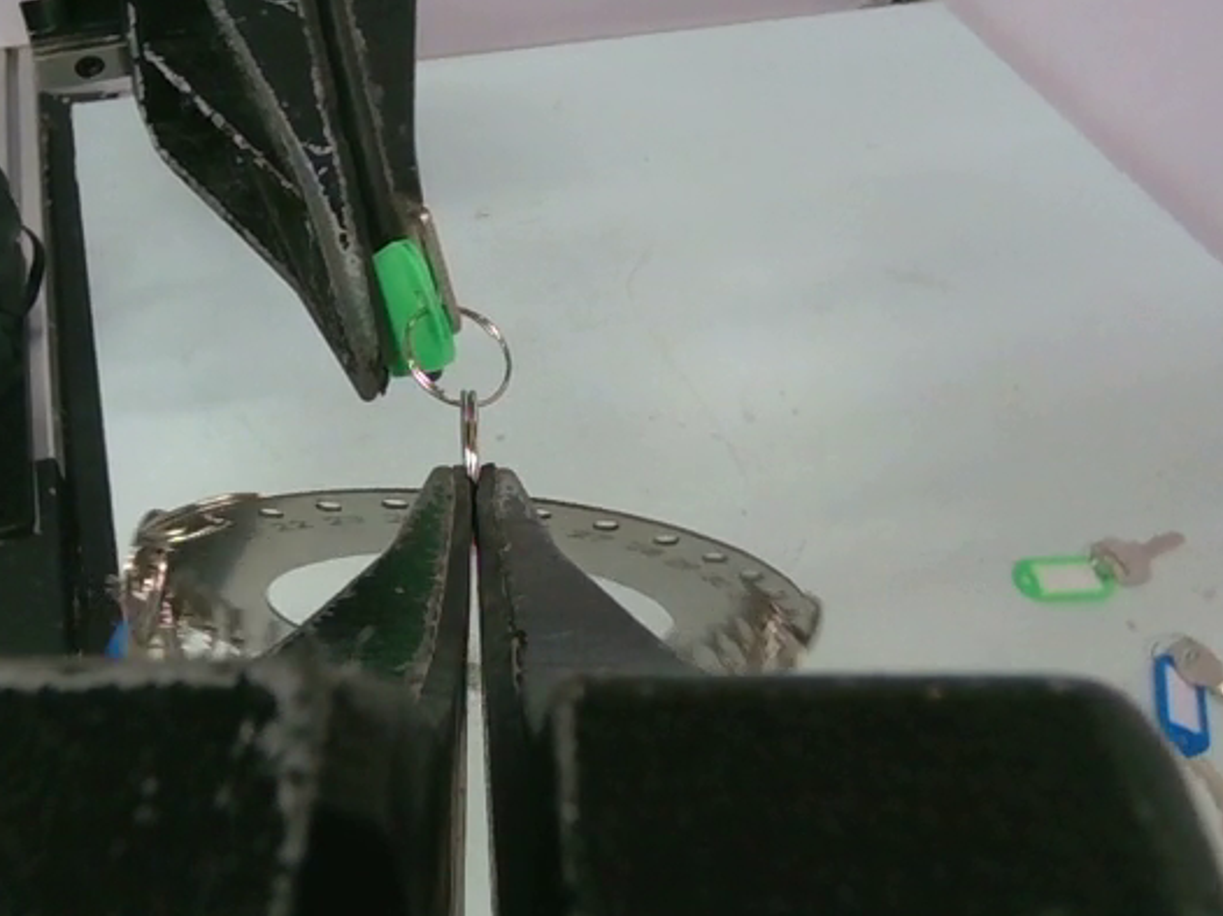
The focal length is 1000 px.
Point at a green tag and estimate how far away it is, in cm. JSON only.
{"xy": [1049, 577], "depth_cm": 48.8}
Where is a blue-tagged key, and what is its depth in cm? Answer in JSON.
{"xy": [1179, 696], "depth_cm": 45.0}
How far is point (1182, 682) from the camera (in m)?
0.455
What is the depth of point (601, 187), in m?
0.657
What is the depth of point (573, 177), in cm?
66.0
